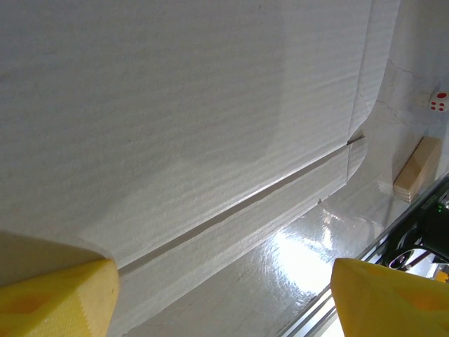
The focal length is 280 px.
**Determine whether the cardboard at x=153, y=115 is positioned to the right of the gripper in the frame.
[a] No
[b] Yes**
[a]

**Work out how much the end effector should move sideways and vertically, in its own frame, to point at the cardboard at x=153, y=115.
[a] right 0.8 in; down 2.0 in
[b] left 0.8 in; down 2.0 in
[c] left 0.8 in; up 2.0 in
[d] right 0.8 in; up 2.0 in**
[c]

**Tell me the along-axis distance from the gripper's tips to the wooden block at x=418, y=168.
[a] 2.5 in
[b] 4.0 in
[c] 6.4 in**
[c]

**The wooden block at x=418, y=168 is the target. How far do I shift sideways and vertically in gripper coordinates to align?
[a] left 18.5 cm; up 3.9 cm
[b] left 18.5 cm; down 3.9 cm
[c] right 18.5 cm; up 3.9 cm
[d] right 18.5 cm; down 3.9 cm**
[d]

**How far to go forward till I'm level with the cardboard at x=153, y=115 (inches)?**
0.5 in

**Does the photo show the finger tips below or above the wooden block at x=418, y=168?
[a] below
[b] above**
[a]

